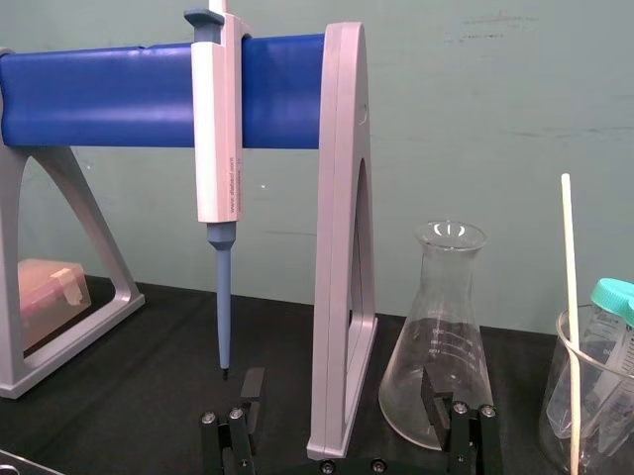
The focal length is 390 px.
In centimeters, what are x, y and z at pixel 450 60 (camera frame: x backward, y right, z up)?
(-53.8, 17.9, 25.5)

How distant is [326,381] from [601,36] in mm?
539

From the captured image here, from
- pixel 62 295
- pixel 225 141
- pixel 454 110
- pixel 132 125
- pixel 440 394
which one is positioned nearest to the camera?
pixel 440 394

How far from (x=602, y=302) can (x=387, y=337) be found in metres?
0.20

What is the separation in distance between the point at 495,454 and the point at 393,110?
52.7 cm

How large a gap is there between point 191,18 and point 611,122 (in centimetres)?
54.6

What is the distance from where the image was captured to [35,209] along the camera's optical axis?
0.92m

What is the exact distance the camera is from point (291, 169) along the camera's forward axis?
68.3cm

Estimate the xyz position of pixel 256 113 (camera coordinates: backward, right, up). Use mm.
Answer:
(-244, -41, 82)

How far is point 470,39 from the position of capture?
0.52 metres

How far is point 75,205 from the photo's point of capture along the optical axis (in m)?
0.38

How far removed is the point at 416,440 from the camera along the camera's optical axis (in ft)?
0.89

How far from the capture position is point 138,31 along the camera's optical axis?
0.66m

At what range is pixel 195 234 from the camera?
0.81m

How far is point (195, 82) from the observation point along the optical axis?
218 mm

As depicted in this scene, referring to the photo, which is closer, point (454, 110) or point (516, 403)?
point (516, 403)

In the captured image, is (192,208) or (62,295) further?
(192,208)

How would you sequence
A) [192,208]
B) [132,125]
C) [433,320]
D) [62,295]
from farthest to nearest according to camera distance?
[192,208] > [62,295] > [132,125] > [433,320]

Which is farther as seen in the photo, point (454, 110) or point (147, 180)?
point (147, 180)

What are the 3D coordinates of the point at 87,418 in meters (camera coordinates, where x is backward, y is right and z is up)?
(-0.312, -0.188, -0.141)

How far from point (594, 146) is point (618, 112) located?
1.88 inches

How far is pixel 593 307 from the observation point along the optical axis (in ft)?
0.81

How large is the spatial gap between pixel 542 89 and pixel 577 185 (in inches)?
5.72
